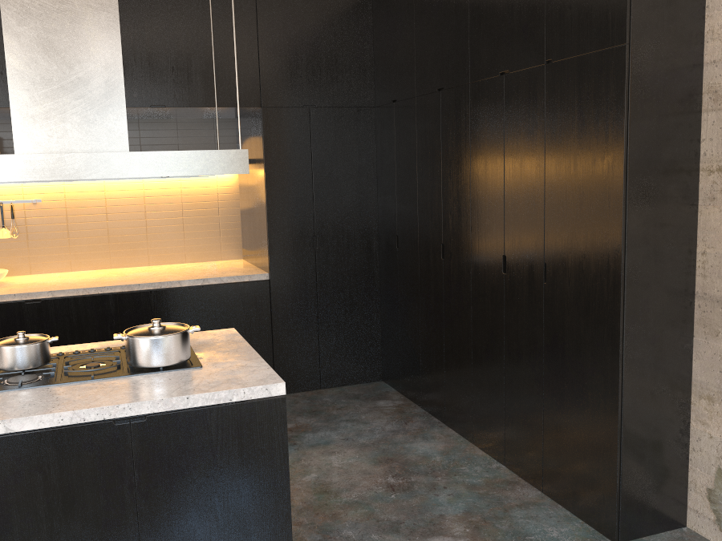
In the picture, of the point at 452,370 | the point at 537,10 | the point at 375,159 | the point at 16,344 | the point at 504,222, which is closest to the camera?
the point at 16,344

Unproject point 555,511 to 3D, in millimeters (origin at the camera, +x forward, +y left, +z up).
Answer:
(3523, -958, -1190)

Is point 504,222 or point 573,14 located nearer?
point 573,14

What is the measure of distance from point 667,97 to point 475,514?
2.12 metres

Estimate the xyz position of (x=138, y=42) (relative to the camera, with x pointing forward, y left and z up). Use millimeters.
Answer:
(4806, 1512, 1547)

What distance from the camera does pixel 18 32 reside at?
2382 mm

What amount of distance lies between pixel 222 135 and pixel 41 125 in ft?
12.1

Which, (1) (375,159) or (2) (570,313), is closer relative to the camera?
(2) (570,313)

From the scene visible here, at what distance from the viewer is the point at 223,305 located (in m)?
5.23

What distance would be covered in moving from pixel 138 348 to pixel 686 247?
2354 mm

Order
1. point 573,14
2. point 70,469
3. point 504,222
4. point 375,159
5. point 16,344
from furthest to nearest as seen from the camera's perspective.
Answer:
point 375,159
point 504,222
point 573,14
point 16,344
point 70,469

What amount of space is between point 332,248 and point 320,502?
2.25 m

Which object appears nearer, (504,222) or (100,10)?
(100,10)

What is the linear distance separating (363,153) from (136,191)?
194 cm

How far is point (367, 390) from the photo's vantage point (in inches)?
217

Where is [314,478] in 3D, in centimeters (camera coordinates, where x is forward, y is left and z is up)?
(398, 26, -116)

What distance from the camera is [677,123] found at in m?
3.04

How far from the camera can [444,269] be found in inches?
181

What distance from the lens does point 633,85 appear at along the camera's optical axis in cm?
294

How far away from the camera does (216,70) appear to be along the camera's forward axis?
5.01 m

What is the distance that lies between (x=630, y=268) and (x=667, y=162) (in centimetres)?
48

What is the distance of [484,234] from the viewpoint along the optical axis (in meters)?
4.07

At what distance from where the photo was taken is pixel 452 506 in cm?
360
